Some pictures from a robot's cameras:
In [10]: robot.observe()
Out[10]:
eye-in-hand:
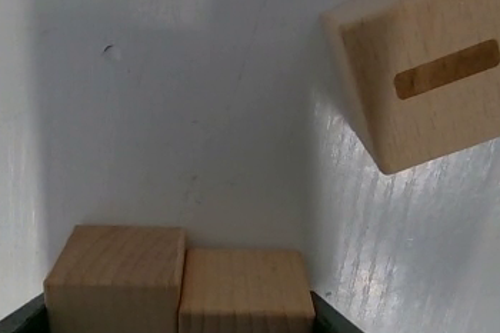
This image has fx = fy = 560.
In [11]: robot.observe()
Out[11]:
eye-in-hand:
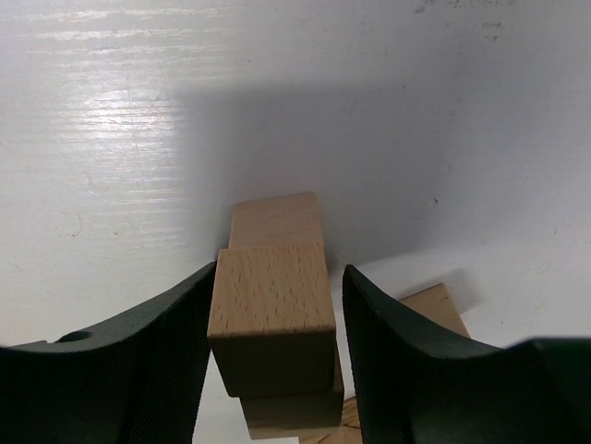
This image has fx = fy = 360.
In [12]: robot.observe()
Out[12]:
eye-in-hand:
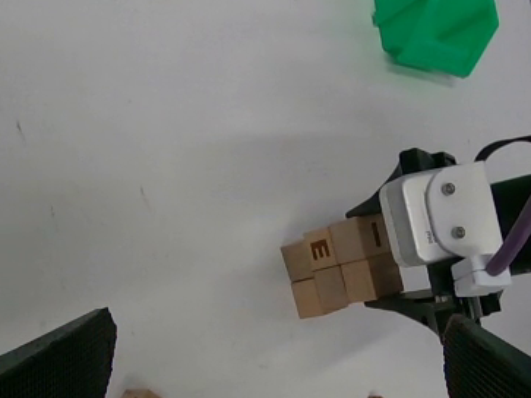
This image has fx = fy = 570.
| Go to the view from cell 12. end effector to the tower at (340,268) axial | 18.0 cm. |
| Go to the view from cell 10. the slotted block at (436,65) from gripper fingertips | 8.5 cm. |
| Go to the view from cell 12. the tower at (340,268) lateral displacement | Right by 3.5 cm. |
